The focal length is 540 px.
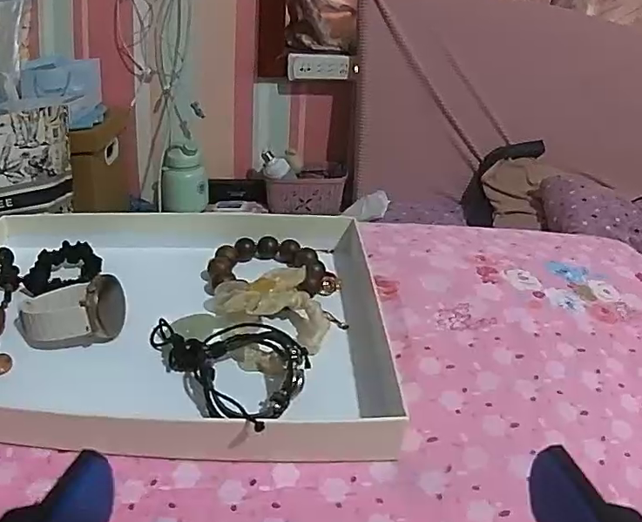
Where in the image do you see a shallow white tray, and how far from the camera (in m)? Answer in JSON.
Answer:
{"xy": [107, 427], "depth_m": 0.253}

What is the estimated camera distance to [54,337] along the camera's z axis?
0.323 meters

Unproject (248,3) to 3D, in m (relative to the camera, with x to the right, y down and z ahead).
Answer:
(-0.167, -0.603, 1.148)

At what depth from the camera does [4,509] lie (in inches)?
8.74

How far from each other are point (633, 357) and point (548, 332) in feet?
0.246

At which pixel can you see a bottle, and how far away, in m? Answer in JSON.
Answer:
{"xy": [181, 182], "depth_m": 1.228}

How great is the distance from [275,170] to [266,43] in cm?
31.0

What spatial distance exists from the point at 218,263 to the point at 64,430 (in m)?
0.195

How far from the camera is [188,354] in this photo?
32.7 centimetres

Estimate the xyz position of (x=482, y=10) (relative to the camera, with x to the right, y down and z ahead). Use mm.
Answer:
(385, -609, 1154)

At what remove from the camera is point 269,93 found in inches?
49.63

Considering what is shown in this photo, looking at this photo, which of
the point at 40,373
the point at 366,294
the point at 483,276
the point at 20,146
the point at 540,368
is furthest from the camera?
the point at 20,146

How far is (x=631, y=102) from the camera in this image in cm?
127.5

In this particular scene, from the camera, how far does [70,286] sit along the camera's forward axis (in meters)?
0.370

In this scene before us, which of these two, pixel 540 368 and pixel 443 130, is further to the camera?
pixel 443 130

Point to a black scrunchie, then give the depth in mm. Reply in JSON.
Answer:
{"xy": [57, 266], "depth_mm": 414}

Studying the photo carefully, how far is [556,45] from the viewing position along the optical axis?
47.36 inches

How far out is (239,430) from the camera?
25.8 centimetres

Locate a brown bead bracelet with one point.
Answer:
(268, 260)

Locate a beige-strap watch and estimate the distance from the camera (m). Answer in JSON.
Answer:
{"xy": [74, 316], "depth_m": 0.322}

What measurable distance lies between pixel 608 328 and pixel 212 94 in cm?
108.5

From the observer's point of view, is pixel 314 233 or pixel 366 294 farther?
pixel 314 233
